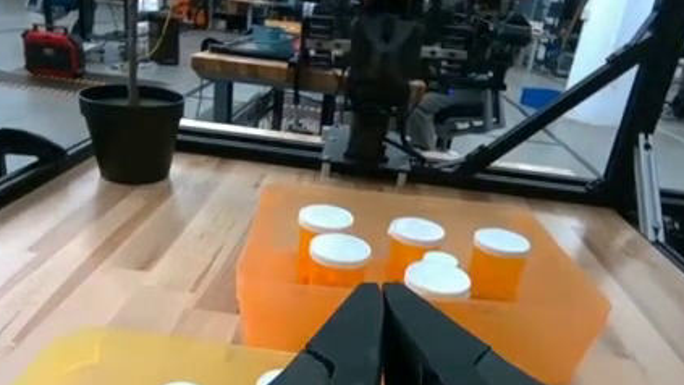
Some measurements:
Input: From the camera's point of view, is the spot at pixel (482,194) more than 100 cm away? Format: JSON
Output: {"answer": false}
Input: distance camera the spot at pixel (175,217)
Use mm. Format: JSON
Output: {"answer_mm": 566}
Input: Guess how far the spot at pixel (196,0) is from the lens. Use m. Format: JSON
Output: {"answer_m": 4.744}
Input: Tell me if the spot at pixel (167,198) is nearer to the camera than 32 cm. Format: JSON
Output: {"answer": false}
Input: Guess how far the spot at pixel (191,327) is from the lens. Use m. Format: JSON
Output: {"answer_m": 0.392}
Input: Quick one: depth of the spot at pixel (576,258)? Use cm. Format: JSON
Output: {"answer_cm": 59.6}
